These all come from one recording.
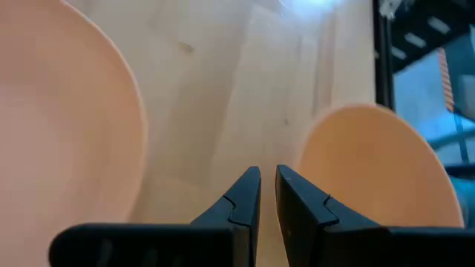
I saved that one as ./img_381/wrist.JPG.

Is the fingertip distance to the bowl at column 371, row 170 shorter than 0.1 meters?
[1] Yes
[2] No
[2]
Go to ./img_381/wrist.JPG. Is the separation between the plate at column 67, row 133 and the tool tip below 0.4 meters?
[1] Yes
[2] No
[1]
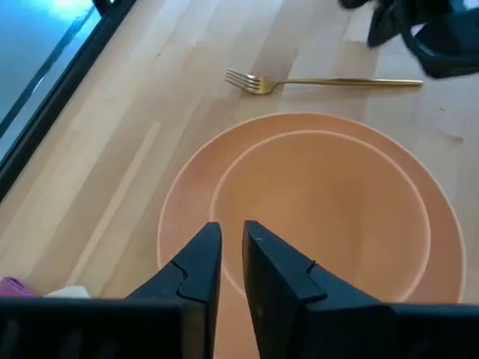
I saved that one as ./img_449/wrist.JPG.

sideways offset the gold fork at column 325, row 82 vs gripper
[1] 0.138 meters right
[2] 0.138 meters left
[1]
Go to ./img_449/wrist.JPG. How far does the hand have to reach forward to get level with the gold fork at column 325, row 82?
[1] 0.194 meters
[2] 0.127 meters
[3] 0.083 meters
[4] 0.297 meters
[4]
